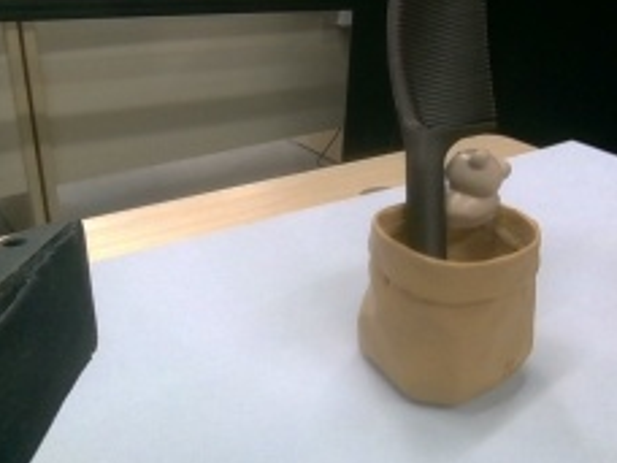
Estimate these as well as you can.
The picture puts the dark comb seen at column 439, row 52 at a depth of 0.27 m.
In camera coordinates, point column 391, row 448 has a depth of 0.25 m.
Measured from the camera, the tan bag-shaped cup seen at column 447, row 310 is 0.24 m away.
